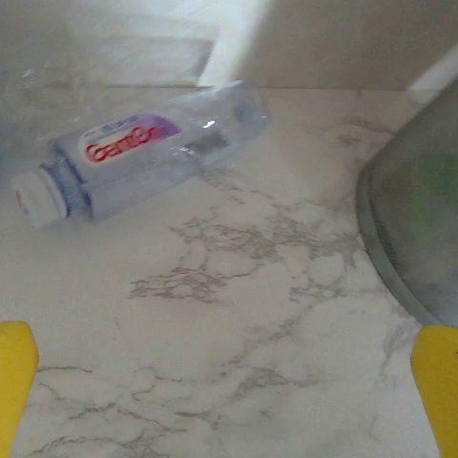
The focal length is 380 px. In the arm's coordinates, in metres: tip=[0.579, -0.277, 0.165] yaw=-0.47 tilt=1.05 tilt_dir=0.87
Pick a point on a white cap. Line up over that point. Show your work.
White cap: at (42, 202)
Going straight down, the gripper lands at: (130, 387)
Gap right in the image ≈ -0.066 m
Gap up in the image ≈ 0.088 m
Image right, in the arm's axes = (cos(yaw), sin(yaw)) = (cos(-0.47), sin(-0.47)) = (0.892, -0.453)
Image up, in the arm's axes = (-sin(yaw), cos(yaw)) = (0.453, 0.892)
Move = gap right × image right + gap up × image up = -0.066 × (0.892, -0.453) + 0.088 × (0.453, 0.892) = (-0.019, 0.108) m
Target = tip + move = (0.579, -0.277) + (-0.019, 0.108) = (0.560, -0.169) m
Length of the move = √((-0.019)² + 0.108²) = 0.110 m
Lined up before moving (within 0.02 m)? 0.110 ≥ 0.02, so no
